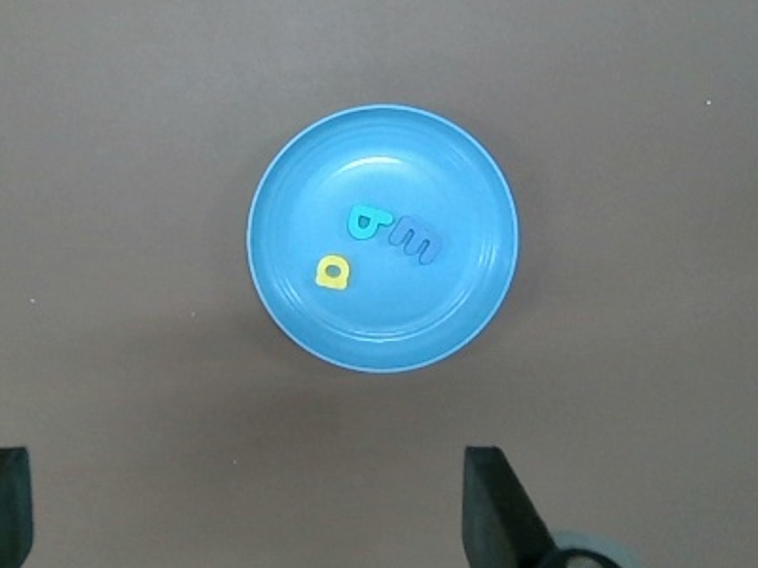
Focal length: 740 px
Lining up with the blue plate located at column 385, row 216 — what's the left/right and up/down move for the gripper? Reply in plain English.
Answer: You point straight at the blue plate located at column 385, row 216 after moving 3.0 inches to the right and 0.2 inches up.
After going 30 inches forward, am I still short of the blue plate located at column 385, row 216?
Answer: no
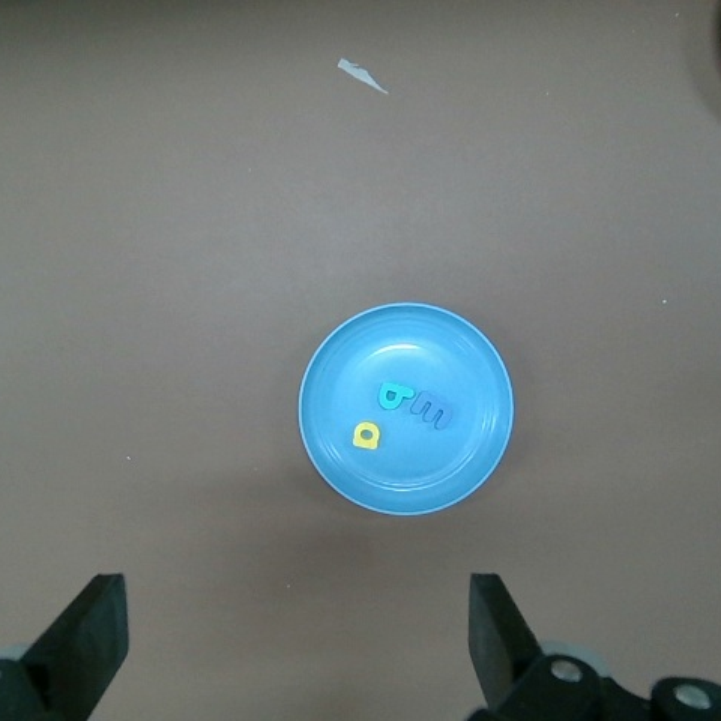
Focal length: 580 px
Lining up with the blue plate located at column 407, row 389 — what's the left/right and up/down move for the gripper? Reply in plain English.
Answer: You point straight at the blue plate located at column 407, row 389 after moving 3.0 inches to the right and 0.3 inches up.
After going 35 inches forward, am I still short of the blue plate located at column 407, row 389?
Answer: no
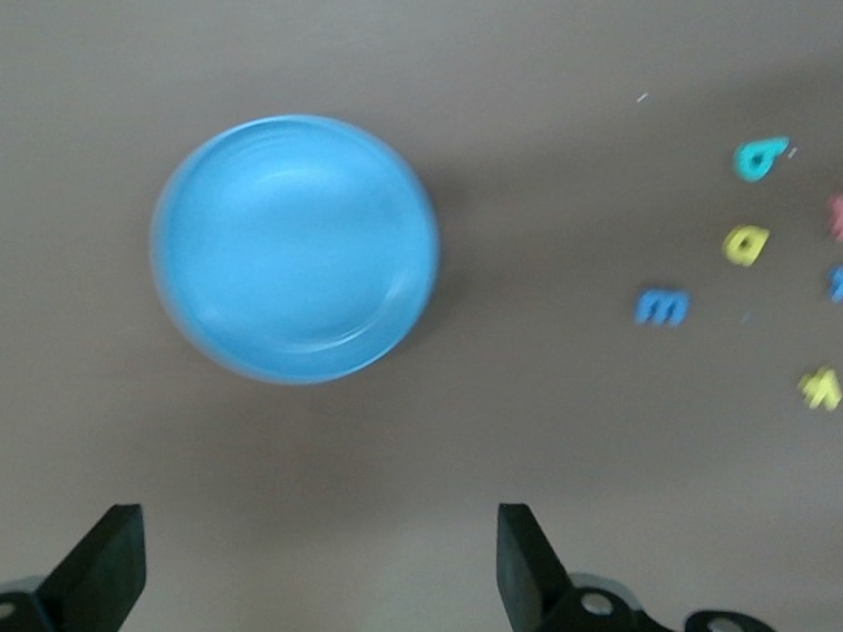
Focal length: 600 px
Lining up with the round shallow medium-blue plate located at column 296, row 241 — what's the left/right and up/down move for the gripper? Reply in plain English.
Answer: You point straight at the round shallow medium-blue plate located at column 296, row 241 after moving 1.5 inches to the left and 2.9 inches up.
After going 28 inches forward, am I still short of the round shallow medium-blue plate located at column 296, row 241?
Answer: no
